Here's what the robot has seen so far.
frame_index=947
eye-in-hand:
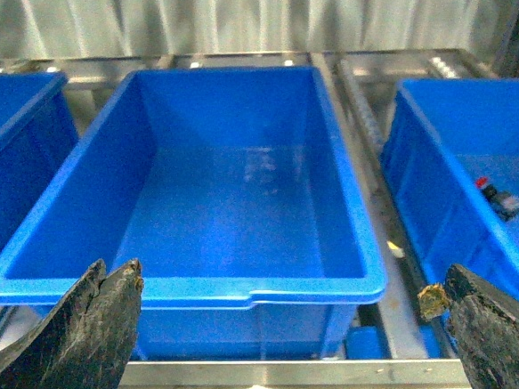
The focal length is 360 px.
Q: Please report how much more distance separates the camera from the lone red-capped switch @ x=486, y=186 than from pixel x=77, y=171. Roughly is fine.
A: approximately 152 mm
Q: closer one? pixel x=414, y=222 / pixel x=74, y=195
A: pixel x=74, y=195
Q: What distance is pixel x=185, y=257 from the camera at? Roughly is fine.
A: approximately 538 mm
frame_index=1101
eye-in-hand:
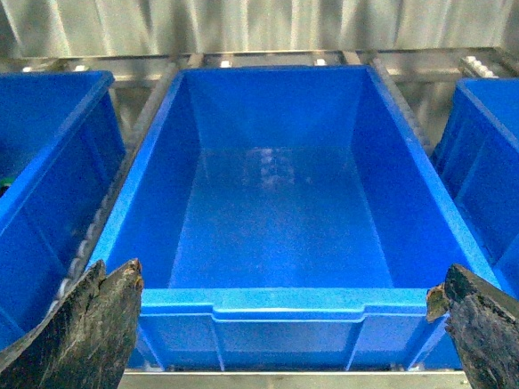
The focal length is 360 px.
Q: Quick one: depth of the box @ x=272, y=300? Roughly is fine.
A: approximately 296 mm
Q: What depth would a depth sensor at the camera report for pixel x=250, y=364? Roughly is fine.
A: approximately 402 mm
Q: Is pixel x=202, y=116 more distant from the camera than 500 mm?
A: yep
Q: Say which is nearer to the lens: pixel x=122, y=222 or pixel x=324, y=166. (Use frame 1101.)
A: pixel x=122, y=222
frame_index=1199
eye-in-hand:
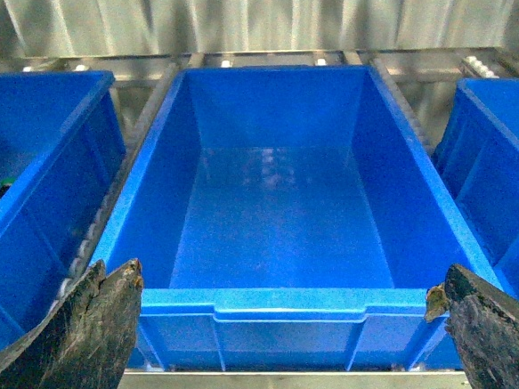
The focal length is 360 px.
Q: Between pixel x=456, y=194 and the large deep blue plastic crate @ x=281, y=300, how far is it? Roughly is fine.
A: approximately 427 mm
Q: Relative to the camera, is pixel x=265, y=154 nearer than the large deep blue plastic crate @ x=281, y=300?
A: nope
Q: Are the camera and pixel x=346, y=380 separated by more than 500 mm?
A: nope
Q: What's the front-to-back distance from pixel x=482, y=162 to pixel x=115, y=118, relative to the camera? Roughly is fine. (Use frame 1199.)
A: approximately 150 mm
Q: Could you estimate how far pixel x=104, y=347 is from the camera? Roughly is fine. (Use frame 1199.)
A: approximately 83 mm
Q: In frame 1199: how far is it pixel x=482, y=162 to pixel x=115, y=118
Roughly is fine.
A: approximately 624 mm
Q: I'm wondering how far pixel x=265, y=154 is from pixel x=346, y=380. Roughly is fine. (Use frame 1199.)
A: approximately 496 mm
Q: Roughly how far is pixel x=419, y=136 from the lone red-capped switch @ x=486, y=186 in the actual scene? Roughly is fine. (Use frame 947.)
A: approximately 182 mm
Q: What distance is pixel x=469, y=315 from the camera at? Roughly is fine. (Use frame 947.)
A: approximately 88 mm
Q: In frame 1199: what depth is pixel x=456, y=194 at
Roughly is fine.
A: approximately 577 mm
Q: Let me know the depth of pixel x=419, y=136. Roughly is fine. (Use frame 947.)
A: approximately 519 mm
